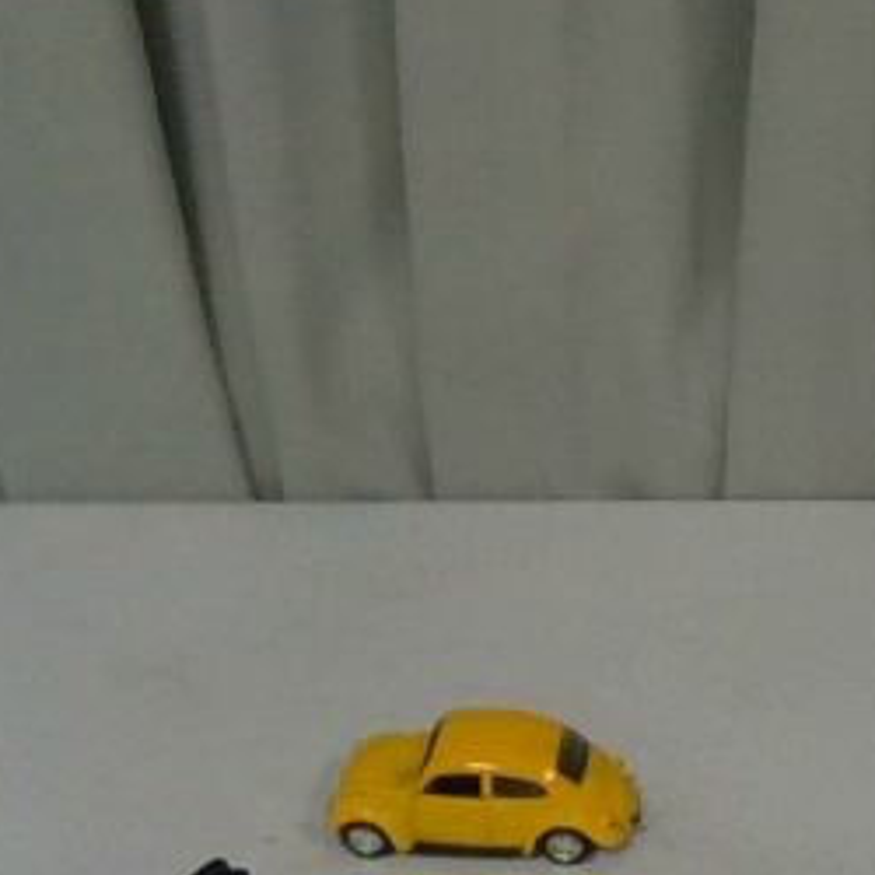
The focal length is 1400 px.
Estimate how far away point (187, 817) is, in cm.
48.9
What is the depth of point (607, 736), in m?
0.528
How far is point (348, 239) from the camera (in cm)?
58.7
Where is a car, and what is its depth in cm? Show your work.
Pixel: (495, 778)
Edges: (342, 779), (636, 789)
Apparent size = sqrt((636 - 342)^2 + (789 - 779)^2) = 294 px
Physical size ≈ 9.6 cm
Distance from the camera = focal length * physical size / apparent size = 1400 * 9.6 / 294 = 45.7 cm
